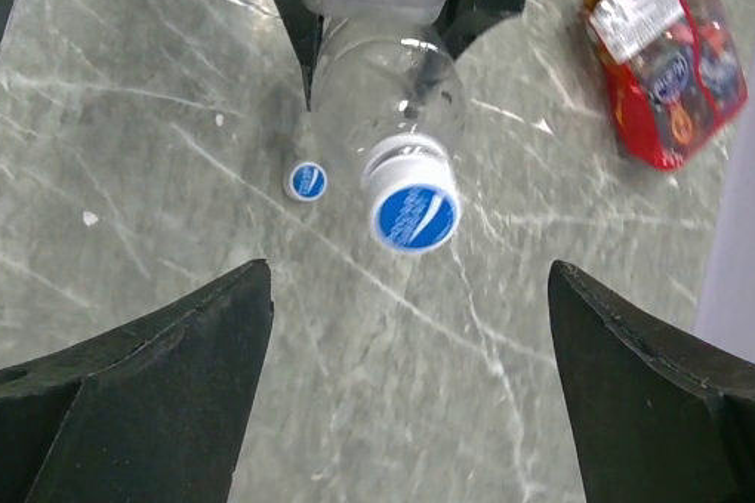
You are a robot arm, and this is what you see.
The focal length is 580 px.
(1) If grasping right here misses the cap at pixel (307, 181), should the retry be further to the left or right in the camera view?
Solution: left
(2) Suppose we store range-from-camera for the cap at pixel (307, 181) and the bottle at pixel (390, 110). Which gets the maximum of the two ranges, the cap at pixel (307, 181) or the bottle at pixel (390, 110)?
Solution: the cap
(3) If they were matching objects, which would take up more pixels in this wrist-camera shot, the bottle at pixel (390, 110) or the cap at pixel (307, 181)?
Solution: the bottle
